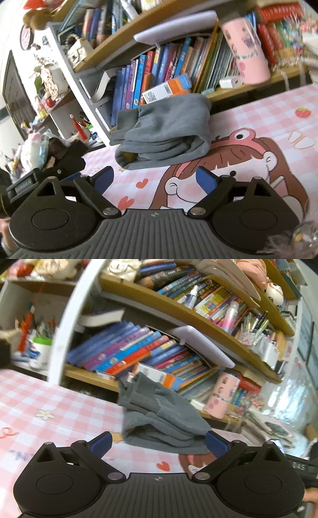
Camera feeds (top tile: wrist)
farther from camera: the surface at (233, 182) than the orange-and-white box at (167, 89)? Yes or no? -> no
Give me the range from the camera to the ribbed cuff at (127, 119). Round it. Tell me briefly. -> 0.33 m from the camera.
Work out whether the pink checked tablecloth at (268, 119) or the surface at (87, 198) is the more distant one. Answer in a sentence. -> The pink checked tablecloth at (268, 119), it's more distant.
